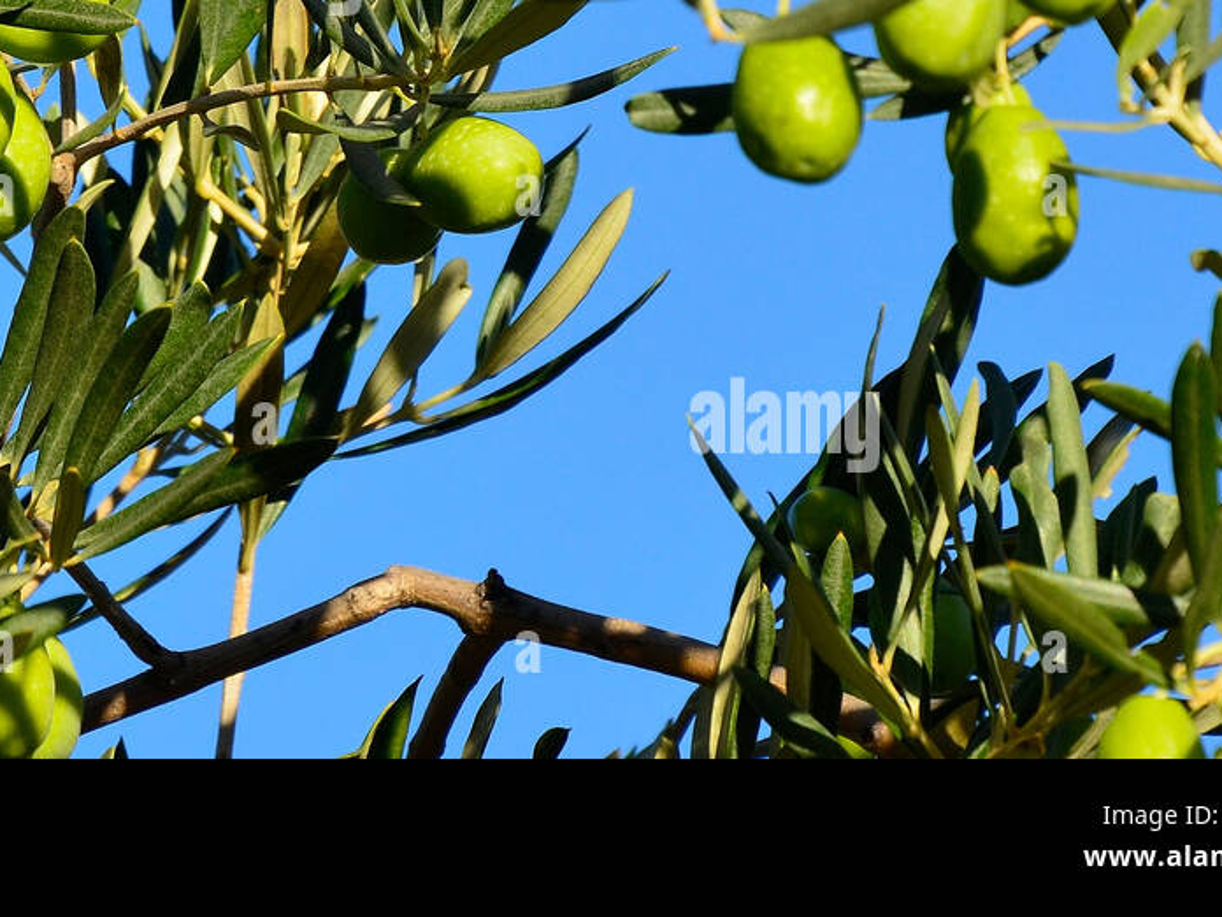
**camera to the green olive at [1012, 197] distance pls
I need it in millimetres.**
448 millimetres.

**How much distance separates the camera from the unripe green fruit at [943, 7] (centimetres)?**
42.6 centimetres.

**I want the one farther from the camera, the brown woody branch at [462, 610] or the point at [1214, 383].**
The brown woody branch at [462, 610].

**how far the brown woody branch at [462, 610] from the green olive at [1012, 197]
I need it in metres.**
0.158 metres.

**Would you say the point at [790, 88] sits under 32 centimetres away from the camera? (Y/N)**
N.

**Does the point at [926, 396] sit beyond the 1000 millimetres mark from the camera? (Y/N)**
N.

